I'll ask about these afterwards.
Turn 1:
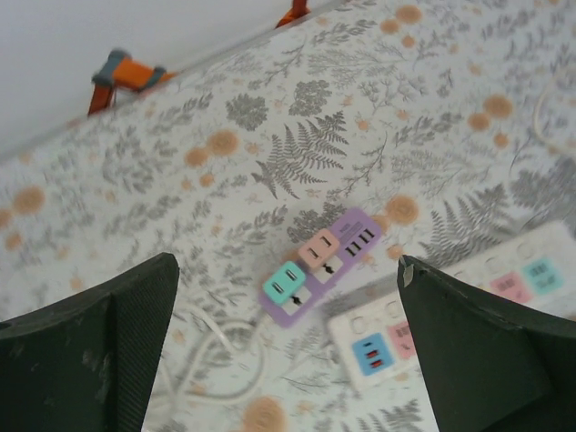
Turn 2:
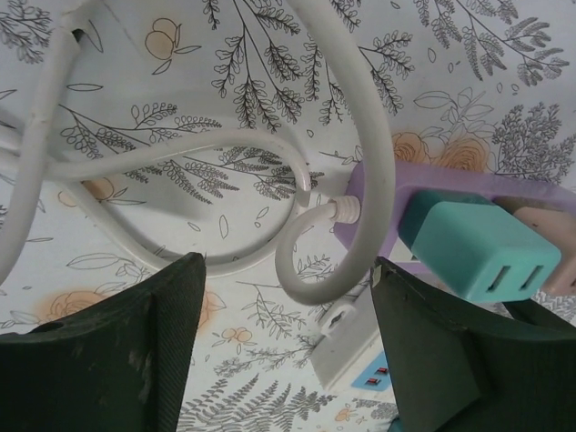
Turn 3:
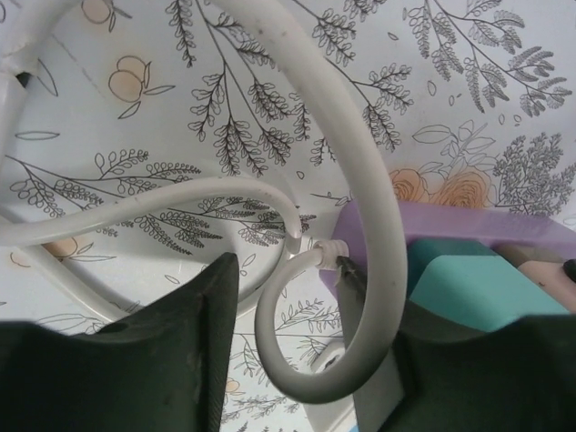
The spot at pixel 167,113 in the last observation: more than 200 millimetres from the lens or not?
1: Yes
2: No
2: No
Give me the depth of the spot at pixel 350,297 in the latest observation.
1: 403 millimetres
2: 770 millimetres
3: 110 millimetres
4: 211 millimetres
3: 110 millimetres
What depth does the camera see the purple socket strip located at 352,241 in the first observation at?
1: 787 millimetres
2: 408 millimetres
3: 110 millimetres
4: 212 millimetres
2: 408 millimetres
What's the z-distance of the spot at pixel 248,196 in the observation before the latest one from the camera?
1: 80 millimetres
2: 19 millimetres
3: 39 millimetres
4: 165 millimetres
4: 165 millimetres
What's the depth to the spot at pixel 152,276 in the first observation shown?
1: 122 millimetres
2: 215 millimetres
1: 122 millimetres
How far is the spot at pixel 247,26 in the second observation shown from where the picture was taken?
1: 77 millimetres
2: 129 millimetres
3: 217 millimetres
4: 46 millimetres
2: 129 millimetres
